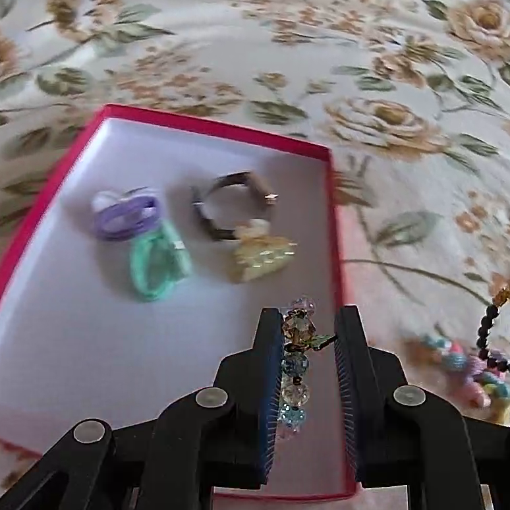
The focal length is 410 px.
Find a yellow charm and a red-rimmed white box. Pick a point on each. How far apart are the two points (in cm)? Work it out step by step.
Yellow charm: pixel (260, 254), depth ≈ 26.1 cm
Red-rimmed white box: pixel (62, 346), depth ≈ 19.7 cm
Offset across the image ≈ 12.4 cm
Depth offset = 26.1 - 19.7 = 6.4 cm
Distance = sqrt(offset across the image^2 + depth offset^2) = sqrt(12.4^2 + 6.4^2) = 14.0 cm
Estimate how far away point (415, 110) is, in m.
0.486
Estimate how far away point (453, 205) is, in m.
0.378
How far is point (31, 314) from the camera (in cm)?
20.3
